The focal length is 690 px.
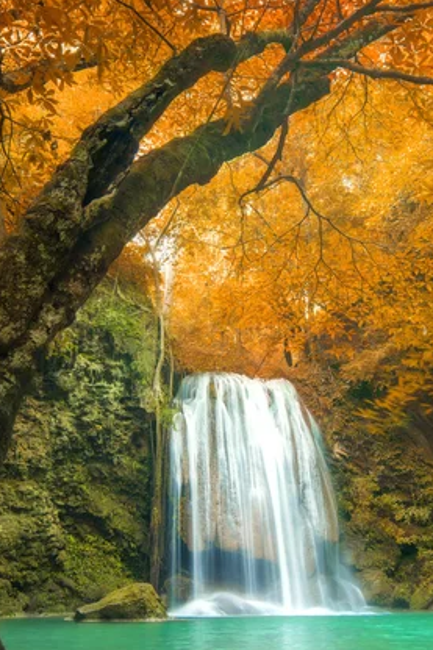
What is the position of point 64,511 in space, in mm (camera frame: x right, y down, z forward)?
(-3138, 3866, 14187)

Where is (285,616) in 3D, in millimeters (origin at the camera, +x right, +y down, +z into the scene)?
(1282, 5434, 12715)

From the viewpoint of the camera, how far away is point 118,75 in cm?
755

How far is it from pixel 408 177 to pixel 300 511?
300 inches

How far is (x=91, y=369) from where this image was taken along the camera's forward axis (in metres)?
15.5

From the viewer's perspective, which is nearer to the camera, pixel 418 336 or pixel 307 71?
pixel 307 71

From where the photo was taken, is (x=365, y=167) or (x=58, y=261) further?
(x=365, y=167)

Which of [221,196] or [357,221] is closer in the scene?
[221,196]

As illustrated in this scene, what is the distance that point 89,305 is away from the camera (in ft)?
51.9

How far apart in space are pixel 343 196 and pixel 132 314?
6800 mm

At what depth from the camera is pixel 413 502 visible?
16.5 metres

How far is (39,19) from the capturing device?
522 cm

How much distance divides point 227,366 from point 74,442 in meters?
5.89

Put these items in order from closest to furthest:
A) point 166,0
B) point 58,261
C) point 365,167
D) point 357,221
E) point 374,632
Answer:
point 58,261
point 166,0
point 374,632
point 365,167
point 357,221

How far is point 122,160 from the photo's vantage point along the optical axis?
14.2ft

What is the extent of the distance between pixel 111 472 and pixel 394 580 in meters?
6.83

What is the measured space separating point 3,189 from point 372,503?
1320 centimetres

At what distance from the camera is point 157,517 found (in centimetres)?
1420

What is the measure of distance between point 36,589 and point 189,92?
9.65 m

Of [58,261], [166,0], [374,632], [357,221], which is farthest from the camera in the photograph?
[357,221]

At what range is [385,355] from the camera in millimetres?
17107

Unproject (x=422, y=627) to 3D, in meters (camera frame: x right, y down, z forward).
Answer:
(3.23, 4.74, 10.69)

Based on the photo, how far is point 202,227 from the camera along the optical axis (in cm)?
1509
